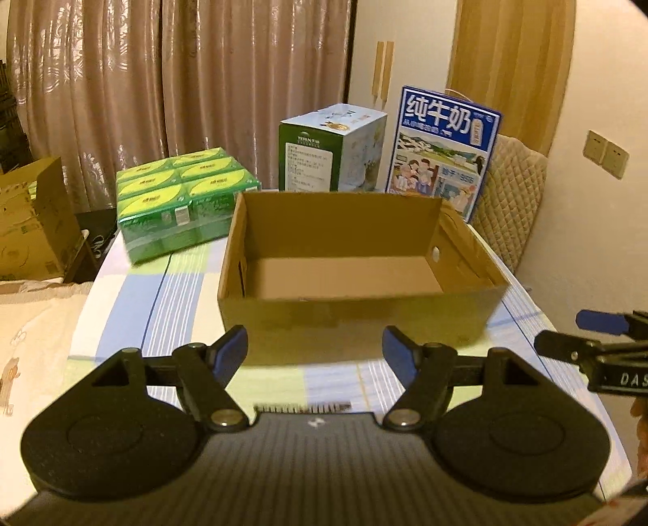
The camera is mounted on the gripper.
Question: depth from camera for the spot at column 96, row 376
A: 6.6 cm
B: 3.9 cm
Answer: A

Question: What depth would a depth sensor at the camera report for the spot at column 104, row 284?
A: 67.3 cm
B: 42.6 cm
Answer: B

Question: From this vantage point, how far off is the spot at column 118, row 166?
A: 206.9 cm
B: 51.2 cm
C: 81.6 cm
D: 129.9 cm
Answer: D

Question: Farther one, the spot at column 190, row 254 or the spot at column 515, row 204?
A: the spot at column 515, row 204
B: the spot at column 190, row 254
Answer: A

Question: Range to the spot at column 357, row 215?
A: 30.3 cm
B: 47.2 cm
Answer: B

Question: What's the camera's distance to the spot at column 348, row 243?
A: 35.6 cm
B: 50.7 cm
Answer: B

